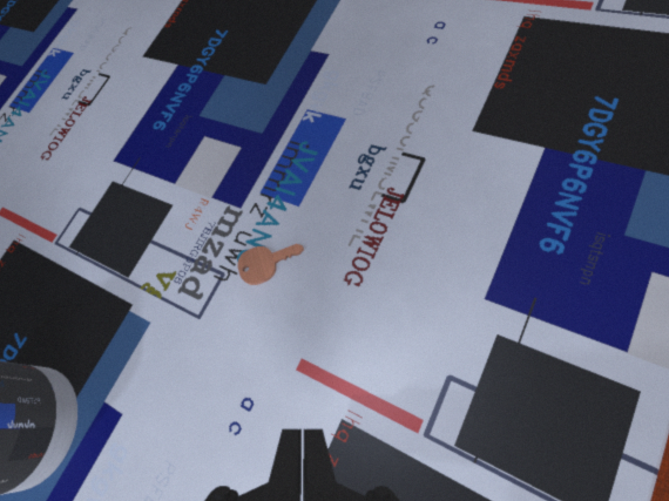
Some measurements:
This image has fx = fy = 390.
From the viewpoint of this photo, the key at (263,263) is 0.222m away.
The depth of the spot at (113,276) is 0.241m.
The z-distance from the camera to the spot at (349,383) is 0.192m.
Relative to the camera, the spot at (103,15) sits at a depth of 0.352m.
The estimated distance from the key at (263,263) to the spot at (440,451) is 0.131m.
The vector from the spot at (276,214) to the spot at (457,371) has a length of 0.133m.
From where the picture was taken, the spot at (440,451) is about 0.174m away.
The spot at (457,371) has a depth from the camera of 0.187m.
